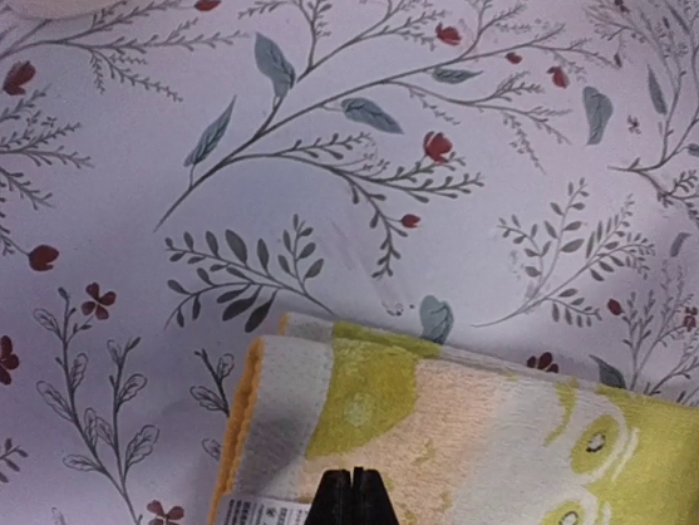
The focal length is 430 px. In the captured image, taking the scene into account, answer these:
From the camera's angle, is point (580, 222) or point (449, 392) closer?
point (449, 392)

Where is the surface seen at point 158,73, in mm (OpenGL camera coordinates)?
(-68, 68, -133)

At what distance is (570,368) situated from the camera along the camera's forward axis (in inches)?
5.96

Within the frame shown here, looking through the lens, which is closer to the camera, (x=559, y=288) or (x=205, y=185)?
(x=205, y=185)

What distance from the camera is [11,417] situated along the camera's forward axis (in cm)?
11.0

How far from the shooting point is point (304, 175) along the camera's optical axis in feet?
0.456

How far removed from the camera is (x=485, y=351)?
14.5cm

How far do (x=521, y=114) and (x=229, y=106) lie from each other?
0.374ft

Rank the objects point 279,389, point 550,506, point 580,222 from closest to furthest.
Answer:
1. point 279,389
2. point 550,506
3. point 580,222

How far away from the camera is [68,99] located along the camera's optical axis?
0.125 metres

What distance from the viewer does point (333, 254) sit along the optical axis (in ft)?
0.453

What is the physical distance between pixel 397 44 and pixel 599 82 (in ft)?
0.345

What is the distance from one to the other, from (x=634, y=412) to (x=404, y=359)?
10.6 cm

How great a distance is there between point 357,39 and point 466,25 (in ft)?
0.166

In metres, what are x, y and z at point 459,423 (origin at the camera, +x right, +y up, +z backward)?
(0.034, -0.049, -0.121)

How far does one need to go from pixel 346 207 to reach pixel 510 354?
0.259ft

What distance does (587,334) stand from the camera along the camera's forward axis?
0.507 ft

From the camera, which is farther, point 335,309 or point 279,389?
point 335,309

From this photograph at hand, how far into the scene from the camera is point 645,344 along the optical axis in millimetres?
161

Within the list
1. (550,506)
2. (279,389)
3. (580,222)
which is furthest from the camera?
(580,222)

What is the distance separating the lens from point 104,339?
121 mm

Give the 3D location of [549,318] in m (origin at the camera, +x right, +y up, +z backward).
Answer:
(0.077, -0.021, -0.151)

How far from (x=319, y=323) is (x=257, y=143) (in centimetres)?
6.2
